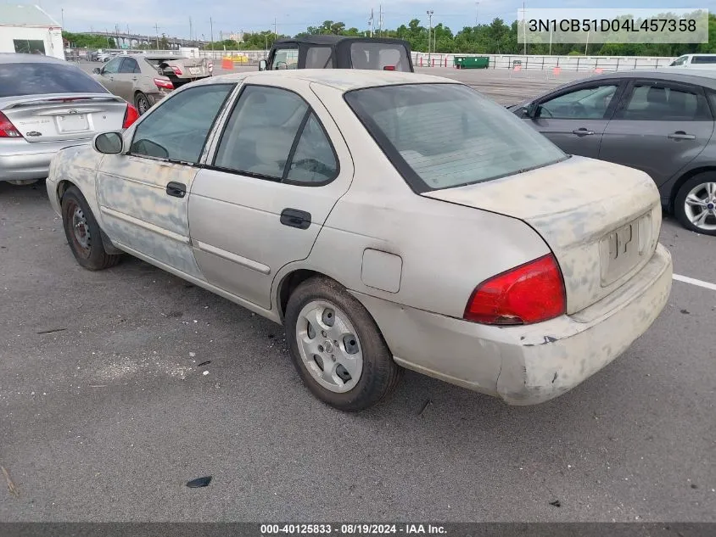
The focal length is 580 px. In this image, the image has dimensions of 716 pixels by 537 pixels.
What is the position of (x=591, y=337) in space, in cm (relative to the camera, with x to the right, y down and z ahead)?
(95, 28, 236)

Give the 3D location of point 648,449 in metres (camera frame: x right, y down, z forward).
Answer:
(1.35, 0.84, 2.71)

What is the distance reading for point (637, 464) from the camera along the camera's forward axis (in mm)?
2616

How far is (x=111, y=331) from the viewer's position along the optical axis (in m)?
3.87

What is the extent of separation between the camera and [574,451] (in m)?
2.72

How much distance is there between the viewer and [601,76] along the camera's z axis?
6580 millimetres

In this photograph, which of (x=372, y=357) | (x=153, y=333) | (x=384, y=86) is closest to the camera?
(x=372, y=357)

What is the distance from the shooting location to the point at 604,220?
2.46 metres

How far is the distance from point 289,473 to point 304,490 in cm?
13

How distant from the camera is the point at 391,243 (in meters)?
2.44

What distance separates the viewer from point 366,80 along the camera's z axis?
316 cm

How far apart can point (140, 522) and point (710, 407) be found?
110 inches

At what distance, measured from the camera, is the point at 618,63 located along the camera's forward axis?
50.7 metres

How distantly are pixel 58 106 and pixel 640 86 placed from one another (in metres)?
6.36

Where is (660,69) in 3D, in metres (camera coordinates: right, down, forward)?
(3.39, -2.24, 6.55)

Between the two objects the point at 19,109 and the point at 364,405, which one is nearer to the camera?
the point at 364,405

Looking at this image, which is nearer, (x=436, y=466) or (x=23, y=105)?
(x=436, y=466)

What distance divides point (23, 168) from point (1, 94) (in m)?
1.10

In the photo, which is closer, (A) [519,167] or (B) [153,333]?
(A) [519,167]

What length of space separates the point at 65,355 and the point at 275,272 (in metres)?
1.55

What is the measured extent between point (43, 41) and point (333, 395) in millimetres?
43010

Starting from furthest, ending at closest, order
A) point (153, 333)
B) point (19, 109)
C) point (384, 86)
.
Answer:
1. point (19, 109)
2. point (153, 333)
3. point (384, 86)

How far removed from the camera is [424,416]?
2977mm
